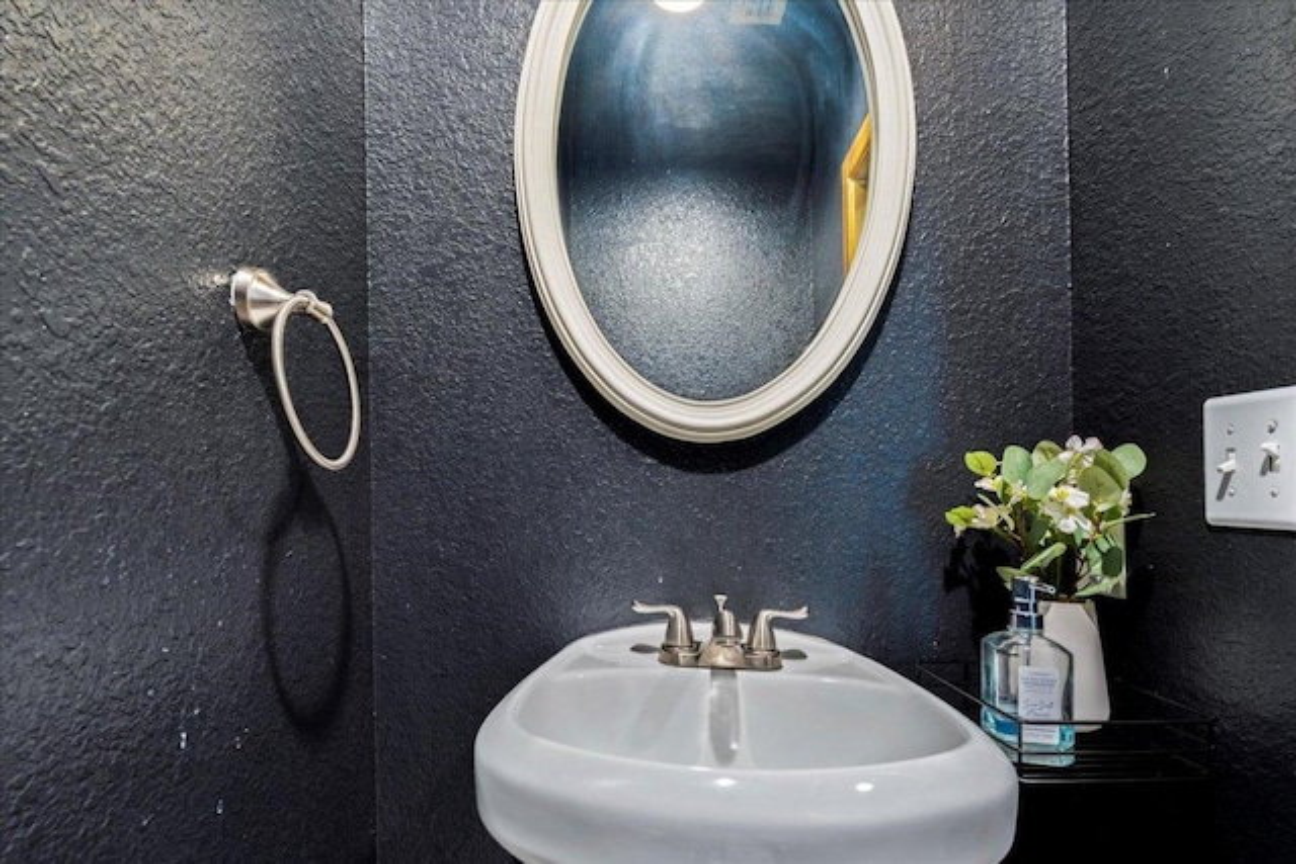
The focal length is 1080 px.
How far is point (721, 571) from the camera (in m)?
1.282
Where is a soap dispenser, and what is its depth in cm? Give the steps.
Location: (1027, 682)
Edge pixels: (1015, 577), (1037, 763)
Apparent size = √((1037 - 1015)² + (763 - 577)²) = 187 px
Actual size ≈ 18.4 cm
Depth = focal length · actual size / apparent size = 1080 · 18.4 / 187 = 106.3 cm
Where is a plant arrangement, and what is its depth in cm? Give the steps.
Location: (1058, 512)
Edge pixels: (975, 484), (1122, 533)
Apparent size = √((1122 - 975)² + (533 - 484)²) = 155 px
Actual size ≈ 16.4 cm
Depth = focal length · actual size / apparent size = 1080 · 16.4 / 155 = 114.3 cm
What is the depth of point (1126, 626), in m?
1.196
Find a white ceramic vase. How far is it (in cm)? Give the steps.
Location: (1084, 654)
Edge pixels: (1066, 601), (1100, 727)
Apparent size = √((1100 - 1066)² + (727 - 601)²) = 131 px
Actual size ≈ 13.5 cm
Depth = focal length · actual size / apparent size = 1080 · 13.5 / 131 = 111.3 cm
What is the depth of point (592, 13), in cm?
129.7
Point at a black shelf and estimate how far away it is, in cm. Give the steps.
Location: (1104, 747)
Edge pixels: (918, 680), (1211, 757)
Apparent size = √((1211 - 918)² + (757 - 680)²) = 303 px
Actual size ≈ 29.6 cm
Depth = focal length · actual size / apparent size = 1080 · 29.6 / 303 = 105.5 cm
